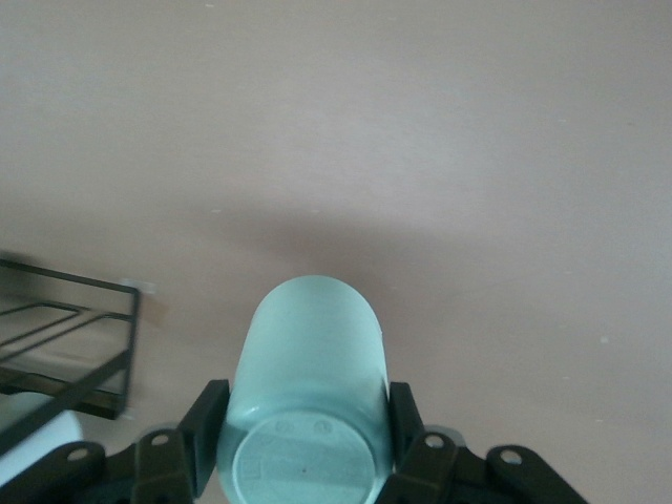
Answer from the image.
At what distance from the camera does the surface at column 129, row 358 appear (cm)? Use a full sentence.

Relative to the camera, the surface at column 129, row 358 sits at a depth of 38.3cm.

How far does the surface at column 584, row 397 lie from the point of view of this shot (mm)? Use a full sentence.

The surface at column 584, row 397 sits 377mm from the camera.

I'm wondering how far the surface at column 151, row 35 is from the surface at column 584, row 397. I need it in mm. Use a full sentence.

The direct distance between the surface at column 584, row 397 and the surface at column 151, row 35 works out to 505mm.

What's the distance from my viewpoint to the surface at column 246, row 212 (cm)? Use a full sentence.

From the lens, the surface at column 246, row 212 is about 36.3cm away.

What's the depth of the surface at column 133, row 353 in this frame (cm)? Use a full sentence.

The surface at column 133, row 353 is at a depth of 38.7cm.

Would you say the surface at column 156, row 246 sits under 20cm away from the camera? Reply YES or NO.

NO.

